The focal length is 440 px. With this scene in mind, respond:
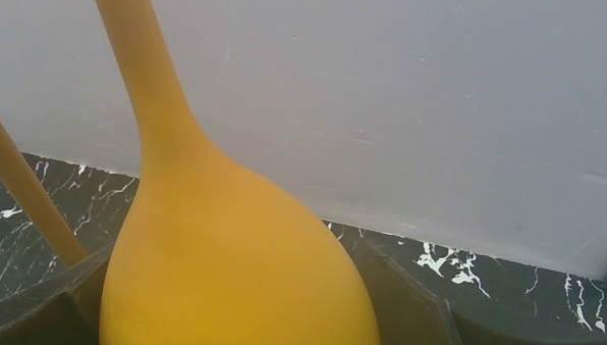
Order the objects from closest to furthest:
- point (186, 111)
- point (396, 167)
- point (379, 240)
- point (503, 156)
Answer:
point (186, 111) < point (503, 156) < point (396, 167) < point (379, 240)

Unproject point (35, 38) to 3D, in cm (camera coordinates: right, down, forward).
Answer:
(-22.5, -11.3, 34.9)

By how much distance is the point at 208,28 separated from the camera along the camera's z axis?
12.49 inches

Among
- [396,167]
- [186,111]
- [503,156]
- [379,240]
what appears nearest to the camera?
[186,111]

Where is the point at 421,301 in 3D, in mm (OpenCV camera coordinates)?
(25, 28, 98)

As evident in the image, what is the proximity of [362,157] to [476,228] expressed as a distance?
0.128 metres

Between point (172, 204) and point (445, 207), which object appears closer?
point (172, 204)

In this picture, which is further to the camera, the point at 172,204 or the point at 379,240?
the point at 379,240

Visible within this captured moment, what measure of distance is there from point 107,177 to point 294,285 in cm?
42.2

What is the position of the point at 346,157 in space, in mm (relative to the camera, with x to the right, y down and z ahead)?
(36, -12, 389)

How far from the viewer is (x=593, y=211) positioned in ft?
1.228

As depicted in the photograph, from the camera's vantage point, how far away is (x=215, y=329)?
80 millimetres

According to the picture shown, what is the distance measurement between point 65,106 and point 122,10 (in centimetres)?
39.1

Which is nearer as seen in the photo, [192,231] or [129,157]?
[192,231]

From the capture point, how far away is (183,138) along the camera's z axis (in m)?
0.080

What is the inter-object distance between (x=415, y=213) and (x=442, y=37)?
177 mm

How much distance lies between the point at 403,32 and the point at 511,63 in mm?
71

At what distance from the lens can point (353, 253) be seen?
1.365ft

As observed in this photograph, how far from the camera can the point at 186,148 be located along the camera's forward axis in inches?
3.16

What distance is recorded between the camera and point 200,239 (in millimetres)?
81

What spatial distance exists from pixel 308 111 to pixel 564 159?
0.192 meters

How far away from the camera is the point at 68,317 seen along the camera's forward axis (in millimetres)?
88

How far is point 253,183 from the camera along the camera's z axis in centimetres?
9.1
